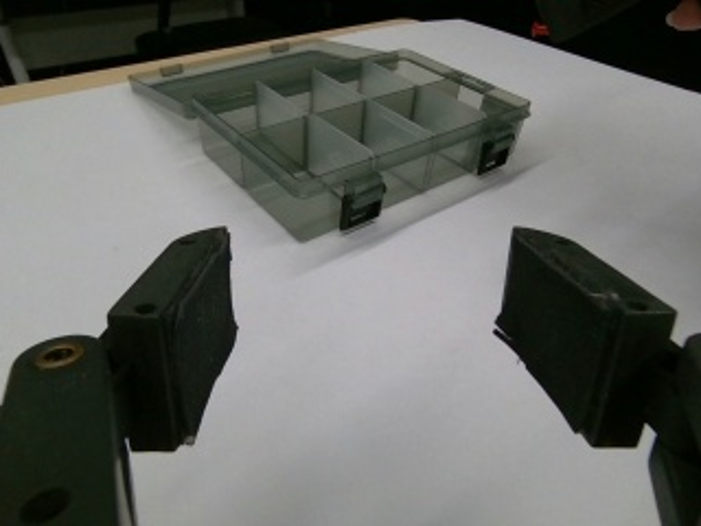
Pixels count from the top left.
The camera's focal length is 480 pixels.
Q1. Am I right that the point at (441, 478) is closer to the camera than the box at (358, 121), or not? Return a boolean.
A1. true

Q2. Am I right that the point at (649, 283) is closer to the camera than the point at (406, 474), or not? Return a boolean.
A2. false

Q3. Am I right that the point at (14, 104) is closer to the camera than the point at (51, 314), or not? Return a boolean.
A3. false

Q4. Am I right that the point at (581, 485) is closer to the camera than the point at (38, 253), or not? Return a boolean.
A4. true

